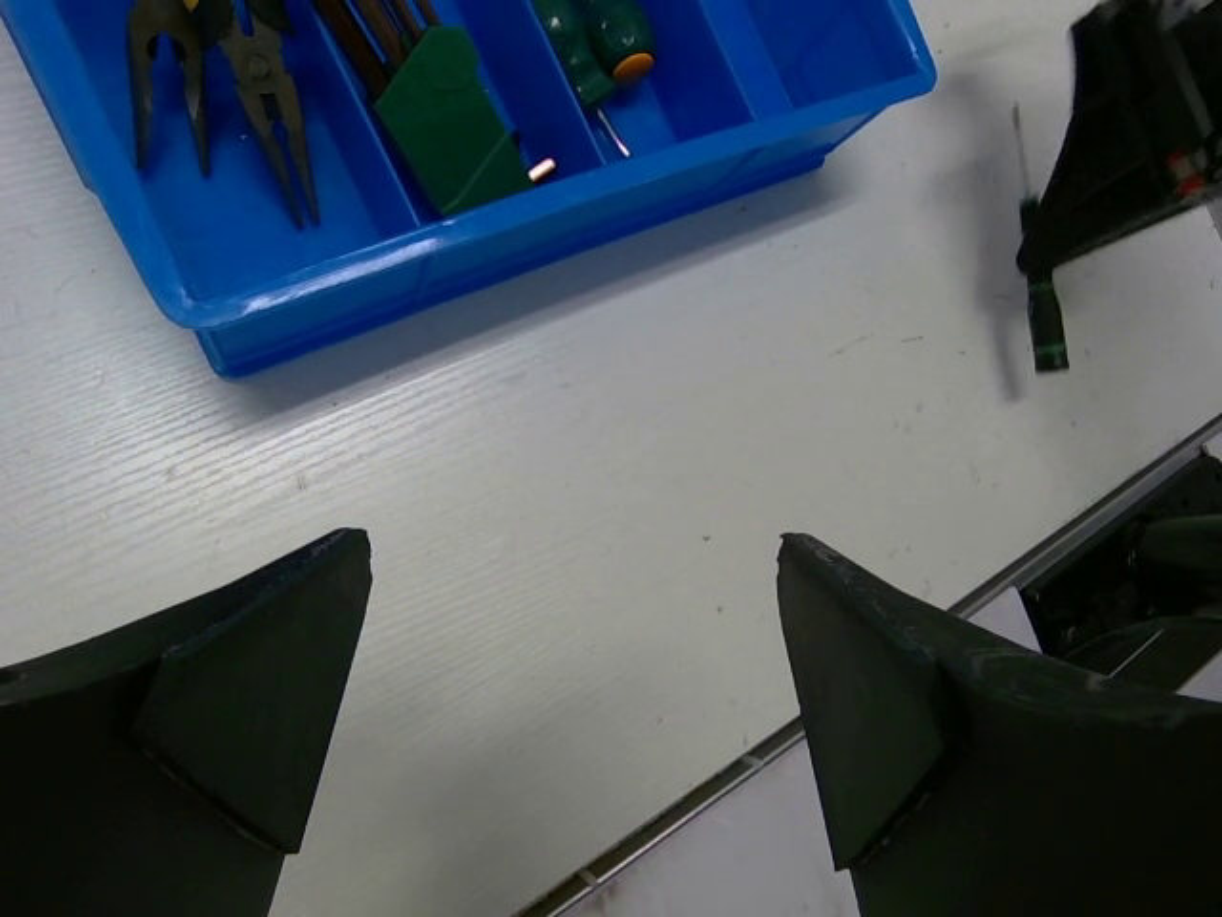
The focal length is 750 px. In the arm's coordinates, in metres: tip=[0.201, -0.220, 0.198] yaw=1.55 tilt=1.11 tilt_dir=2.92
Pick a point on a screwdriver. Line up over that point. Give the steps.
Screwdriver: at (1045, 319)
Spot straight below the gripper: (422, 580)
Error right in the picture ≈ 0.330 m
Error up in the picture ≈ 0.147 m
Picture right, in the arm's axes = (cos(yaw), sin(yaw)) = (cos(1.55), sin(1.55)) = (0.021, 1.000)
Picture up, in the arm's axes = (-sin(yaw), cos(yaw)) = (-1.000, 0.021)
Move = error right · picture right + error up · picture up = 0.330 · (0.021, 1.000) + 0.147 · (-1.000, 0.021) = (-0.140, 0.333) m
Target = tip + move = (0.201, -0.220) + (-0.140, 0.333) = (0.061, 0.113) m
Length of the move = √((-0.140)² + 0.333²) = 0.361 m
Lined up before moving (within 0.02 m)? 0.361 ≥ 0.02, so no
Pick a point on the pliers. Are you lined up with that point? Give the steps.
Pliers: at (256, 77)
Spot straight below the gripper: (422, 580)
Error right in the picture ≈ -0.078 m
Error up in the picture ≈ 0.182 m
Picture right, in the arm's axes = (cos(yaw), sin(yaw)) = (cos(1.55), sin(1.55)) = (0.021, 1.000)
Picture up, in the arm's axes = (-sin(yaw), cos(yaw)) = (-1.000, 0.021)
Move = error right · picture right + error up · picture up = -0.078 · (0.021, 1.000) + 0.182 · (-1.000, 0.021) = (-0.184, -0.074) m
Target = tip + move = (0.201, -0.220) + (-0.184, -0.074) = (0.017, -0.294) m
Length of the move = √((-0.184)² + (-0.074)²) = 0.198 m
Lined up (within 0.02 m)? 0.198 ≥ 0.02, so no
